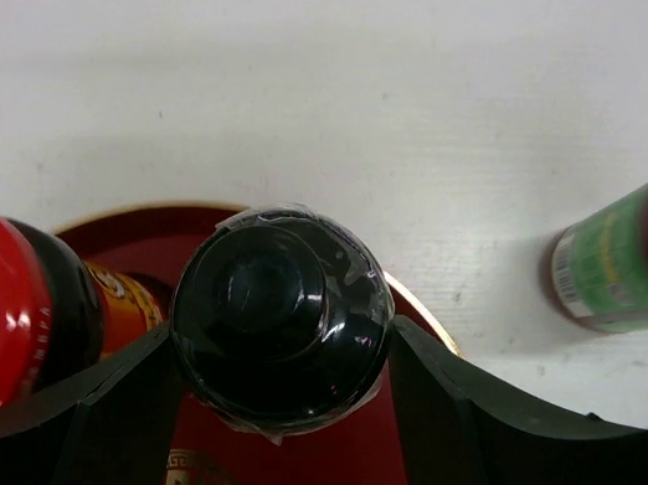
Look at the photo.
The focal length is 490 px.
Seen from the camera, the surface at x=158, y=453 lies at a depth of 11.4 cm.
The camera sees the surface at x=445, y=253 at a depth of 24.3 cm.
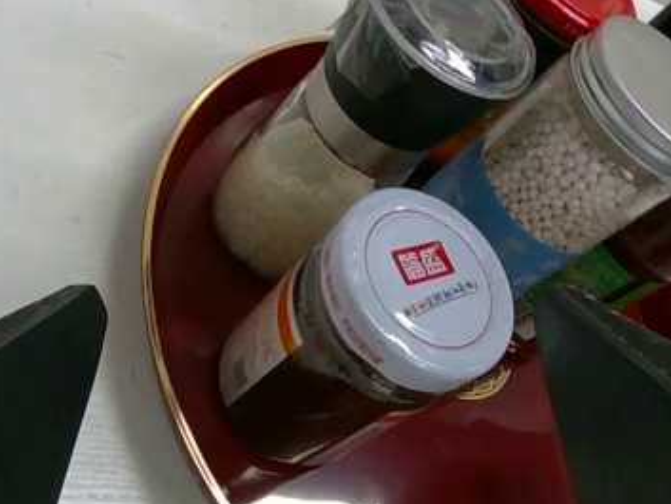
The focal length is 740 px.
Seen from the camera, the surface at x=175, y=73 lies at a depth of 33.8 cm.
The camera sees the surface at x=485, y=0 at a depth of 23.1 cm.
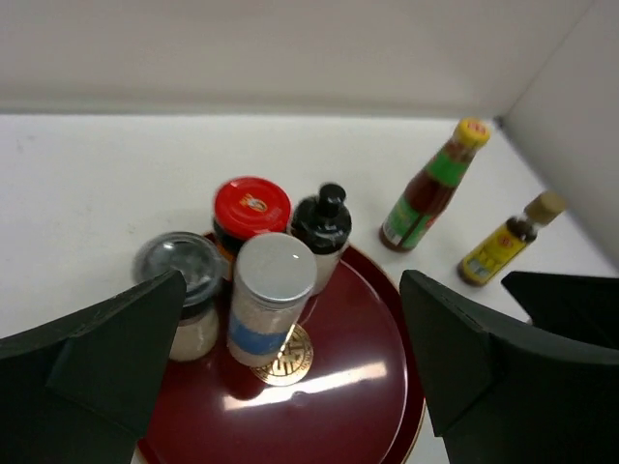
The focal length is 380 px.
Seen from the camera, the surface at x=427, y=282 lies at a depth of 12.3 cm.
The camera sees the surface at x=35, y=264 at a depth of 38.5 cm.
